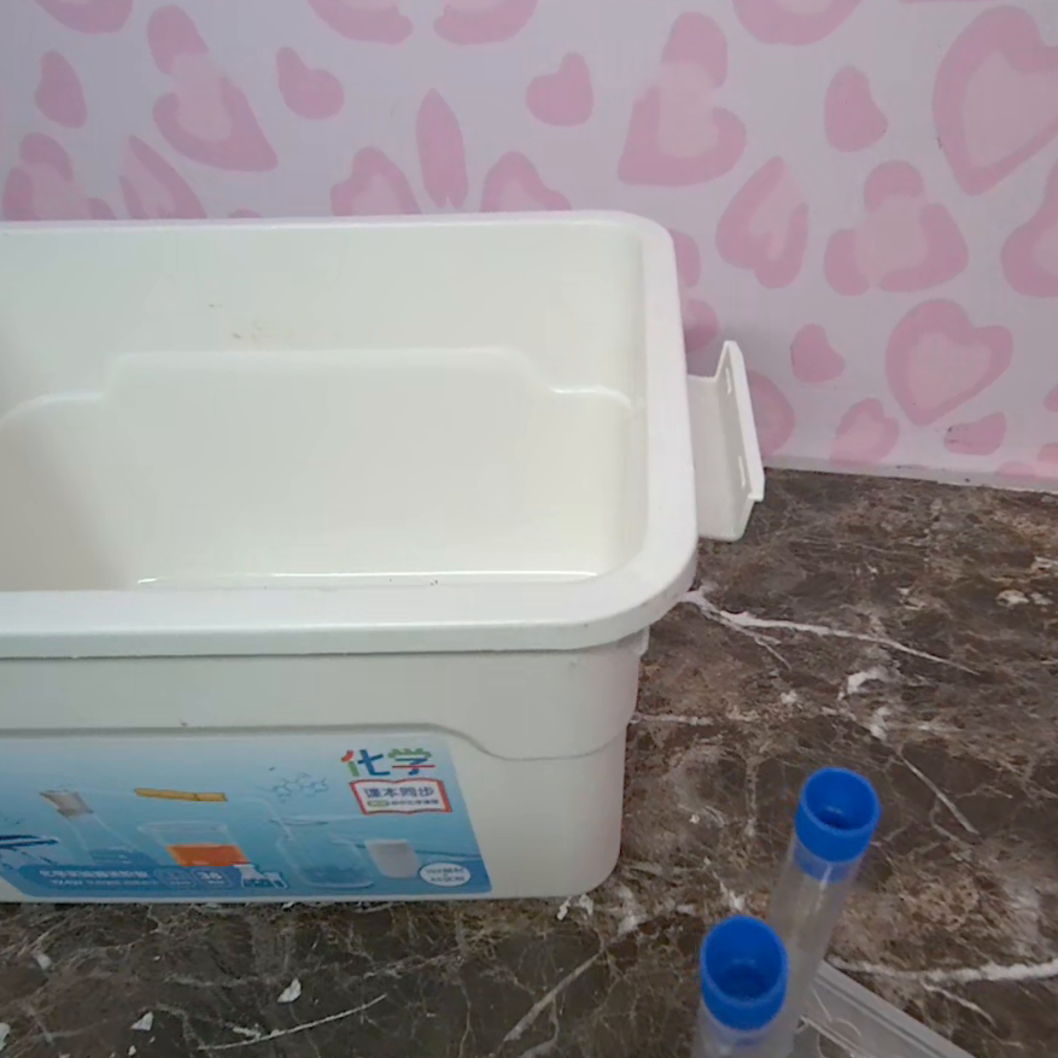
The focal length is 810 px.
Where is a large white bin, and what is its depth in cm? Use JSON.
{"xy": [159, 555], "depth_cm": 43.7}
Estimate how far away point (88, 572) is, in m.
0.421
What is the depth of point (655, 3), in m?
0.407
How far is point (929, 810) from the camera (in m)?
0.352
